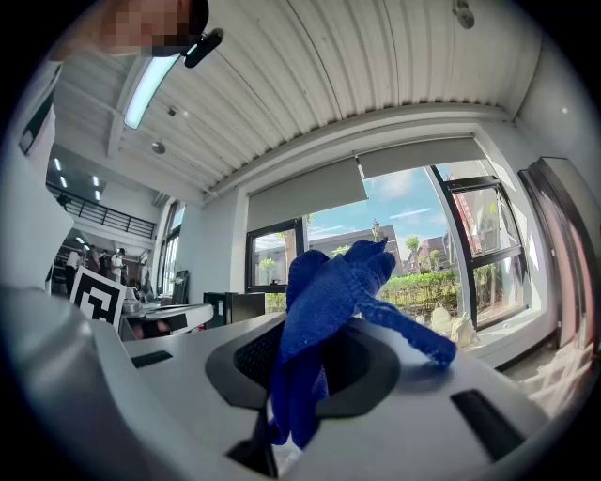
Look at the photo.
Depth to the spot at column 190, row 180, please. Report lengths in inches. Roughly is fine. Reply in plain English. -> Measured from the camera, the spot at column 190, row 180 is 80 in away.
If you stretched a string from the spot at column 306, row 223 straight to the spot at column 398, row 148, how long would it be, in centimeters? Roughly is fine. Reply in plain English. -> Going straight from the spot at column 306, row 223 to the spot at column 398, row 148 covers 148 cm.
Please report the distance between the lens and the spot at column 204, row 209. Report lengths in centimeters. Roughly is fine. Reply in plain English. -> The distance from the camera to the spot at column 204, row 209 is 244 cm.
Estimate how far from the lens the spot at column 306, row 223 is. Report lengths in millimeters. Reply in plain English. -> The spot at column 306, row 223 sits 1715 mm from the camera.
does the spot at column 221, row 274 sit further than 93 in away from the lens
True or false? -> false
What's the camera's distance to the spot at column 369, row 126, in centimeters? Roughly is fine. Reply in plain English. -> Looking through the camera, the spot at column 369, row 126 is about 131 cm away.
